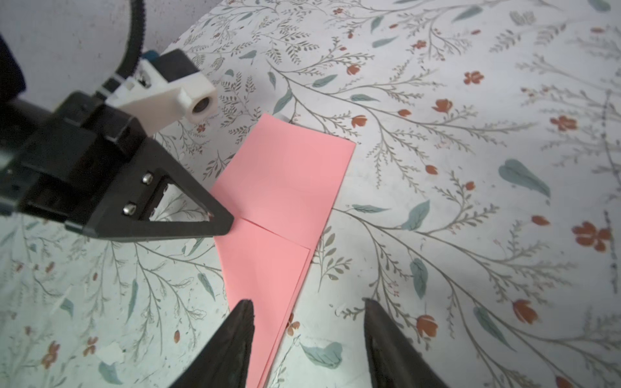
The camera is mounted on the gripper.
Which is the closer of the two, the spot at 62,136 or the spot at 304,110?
The spot at 62,136.
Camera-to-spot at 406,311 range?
13.8 cm.
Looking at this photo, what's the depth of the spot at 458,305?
13.2 cm.
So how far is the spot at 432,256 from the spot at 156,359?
22.0 cm.
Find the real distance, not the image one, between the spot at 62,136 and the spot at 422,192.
22.1 cm.
